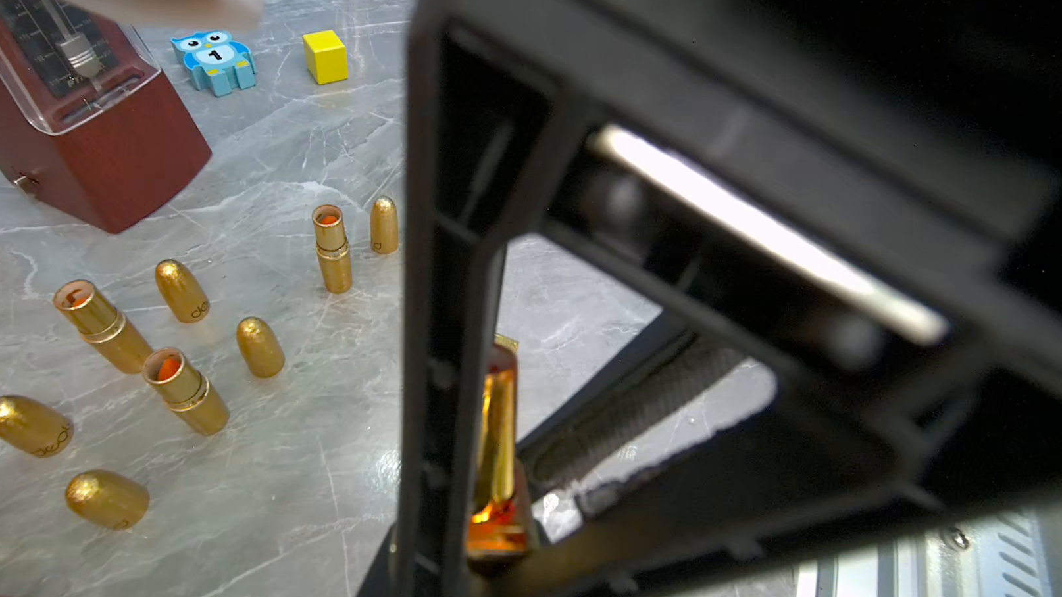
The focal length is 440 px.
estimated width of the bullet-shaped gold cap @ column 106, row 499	2.2 centimetres
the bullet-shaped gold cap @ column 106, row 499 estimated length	3.6 centimetres
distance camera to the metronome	24.6 centimetres
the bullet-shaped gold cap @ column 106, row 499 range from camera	18.5 centimetres
